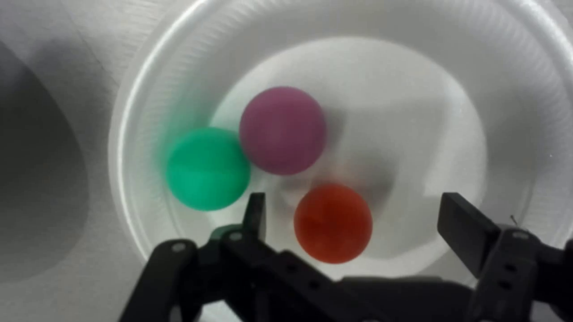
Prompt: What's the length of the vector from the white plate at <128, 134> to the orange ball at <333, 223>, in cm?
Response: about 11.0 centimeters

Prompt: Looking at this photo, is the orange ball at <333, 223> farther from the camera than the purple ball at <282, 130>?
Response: yes

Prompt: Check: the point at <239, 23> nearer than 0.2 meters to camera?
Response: yes

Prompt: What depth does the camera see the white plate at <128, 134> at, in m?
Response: about 0.159 meters

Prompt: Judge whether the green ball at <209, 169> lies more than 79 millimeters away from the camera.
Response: yes

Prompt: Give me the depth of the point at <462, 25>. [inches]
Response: about 5.7 inches

